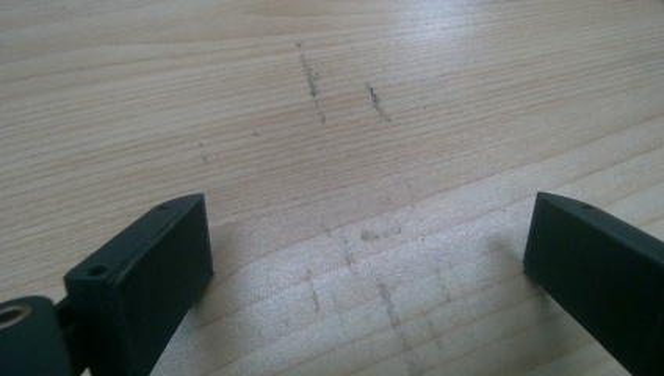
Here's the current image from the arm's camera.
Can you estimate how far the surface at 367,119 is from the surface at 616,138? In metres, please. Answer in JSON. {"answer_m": 0.087}
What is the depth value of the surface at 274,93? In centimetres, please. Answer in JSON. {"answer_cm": 12.7}
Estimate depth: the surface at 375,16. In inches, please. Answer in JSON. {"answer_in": 5.7}
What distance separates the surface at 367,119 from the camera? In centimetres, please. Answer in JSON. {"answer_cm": 12.2}
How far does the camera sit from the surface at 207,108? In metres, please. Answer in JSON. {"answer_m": 0.124}
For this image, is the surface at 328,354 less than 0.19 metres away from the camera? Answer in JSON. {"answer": true}
